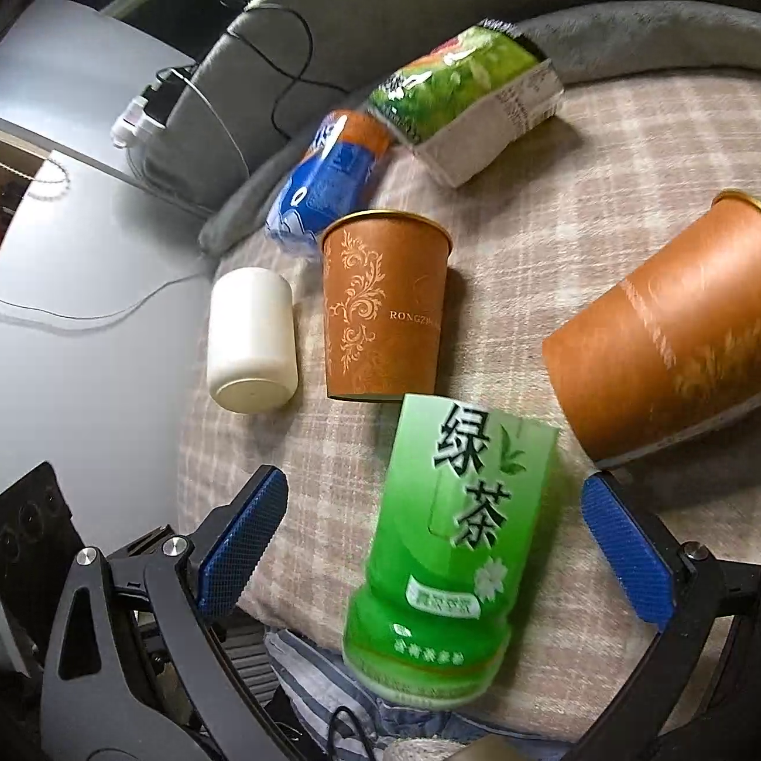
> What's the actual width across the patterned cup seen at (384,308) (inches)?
Probably around 2.3 in.
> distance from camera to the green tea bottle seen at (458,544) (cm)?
It's about 10.0 cm away.
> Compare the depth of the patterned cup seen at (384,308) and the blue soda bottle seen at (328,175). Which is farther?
The more distant is the blue soda bottle.
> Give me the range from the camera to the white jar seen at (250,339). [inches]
The camera is 8.7 in from the white jar seen at (250,339).
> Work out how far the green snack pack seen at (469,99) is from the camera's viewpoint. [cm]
I'd estimate 14.6 cm.
